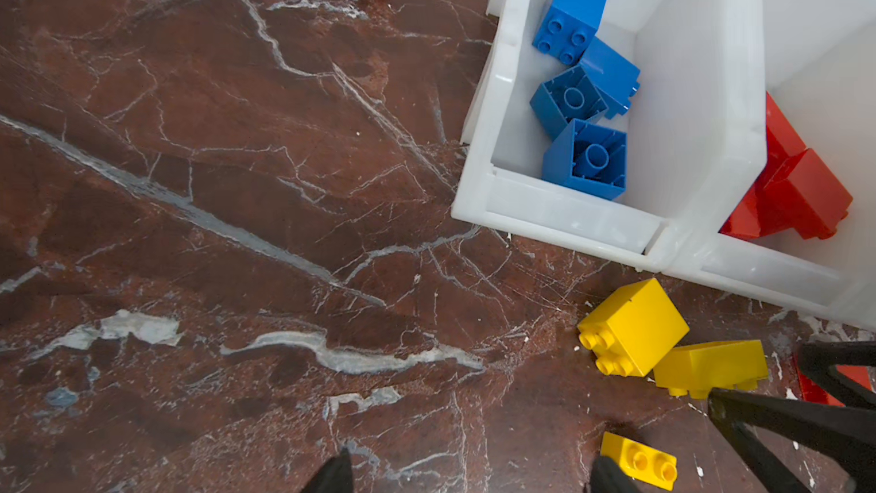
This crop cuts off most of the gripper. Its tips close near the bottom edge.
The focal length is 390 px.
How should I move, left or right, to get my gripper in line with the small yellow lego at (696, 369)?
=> Right, that's it.
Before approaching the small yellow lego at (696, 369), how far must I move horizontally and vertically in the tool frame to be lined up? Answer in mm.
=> Move 120 mm right and 51 mm down.
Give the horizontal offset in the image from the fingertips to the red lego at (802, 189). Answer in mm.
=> 192 mm right, more or less.
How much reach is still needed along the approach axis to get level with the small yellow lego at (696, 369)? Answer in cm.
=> Roughly 9.3 cm ahead of the tips.
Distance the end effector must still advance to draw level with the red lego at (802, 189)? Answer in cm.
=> It's 14.9 cm.
